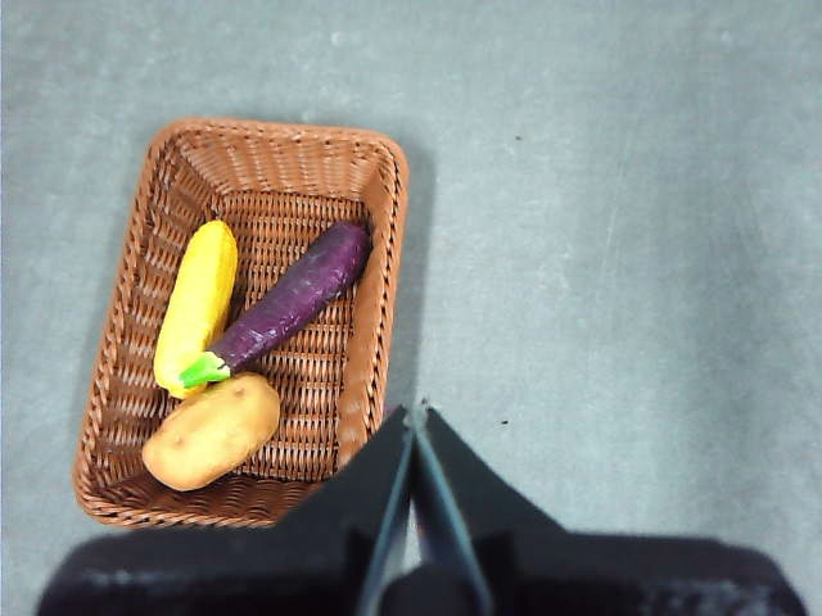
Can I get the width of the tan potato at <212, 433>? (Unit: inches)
approximately 2.2 in
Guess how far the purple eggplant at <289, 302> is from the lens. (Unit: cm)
approximately 40.2 cm
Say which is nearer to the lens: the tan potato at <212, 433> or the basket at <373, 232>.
the tan potato
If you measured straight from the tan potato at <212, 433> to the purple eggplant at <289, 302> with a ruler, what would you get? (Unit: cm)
approximately 9.9 cm
